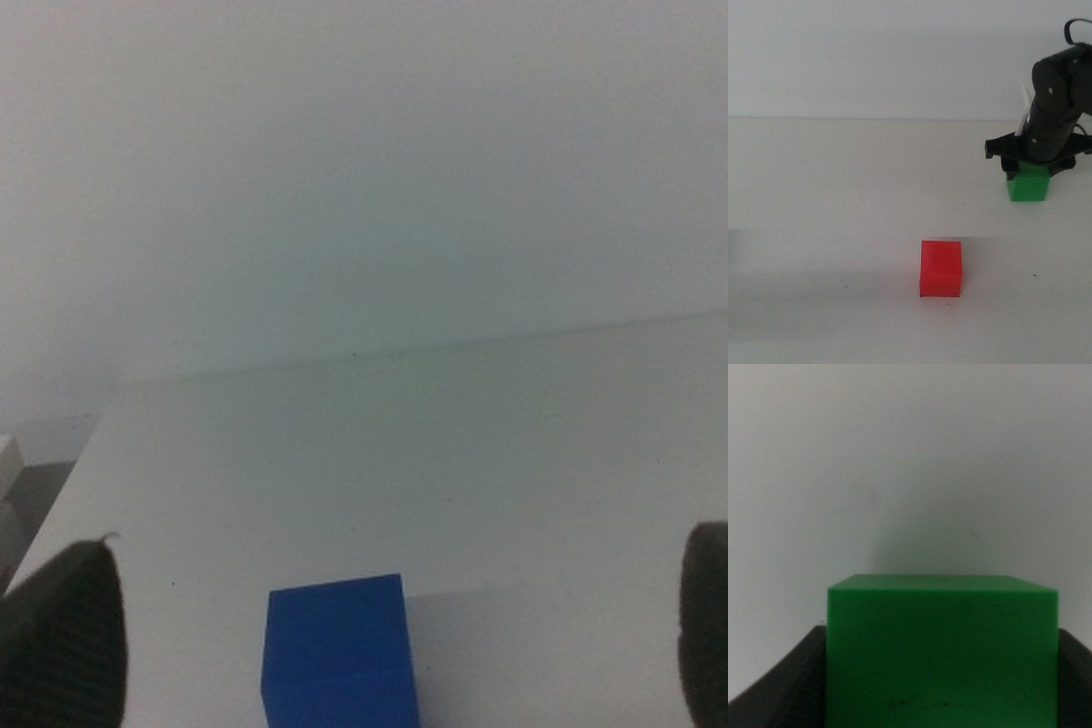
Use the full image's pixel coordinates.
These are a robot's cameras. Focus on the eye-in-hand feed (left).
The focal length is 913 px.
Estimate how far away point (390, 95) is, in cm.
56.6
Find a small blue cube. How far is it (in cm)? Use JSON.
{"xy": [341, 652], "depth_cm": 31.1}
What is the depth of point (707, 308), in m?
0.636
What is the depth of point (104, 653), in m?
0.109
